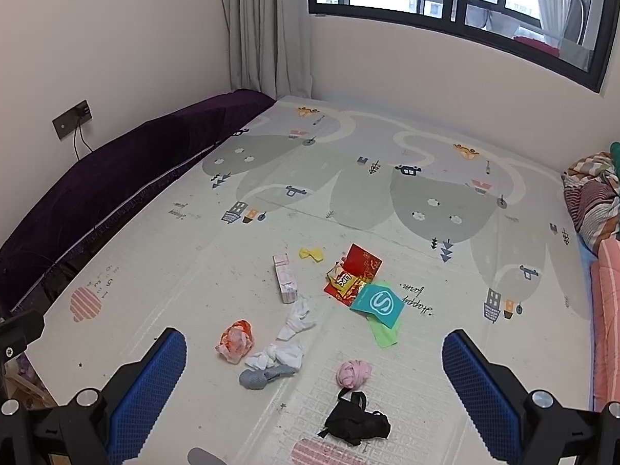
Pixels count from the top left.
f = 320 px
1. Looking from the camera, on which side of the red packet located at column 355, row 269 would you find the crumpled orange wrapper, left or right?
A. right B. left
B
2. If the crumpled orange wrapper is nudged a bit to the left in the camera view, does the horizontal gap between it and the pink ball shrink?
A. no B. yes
A
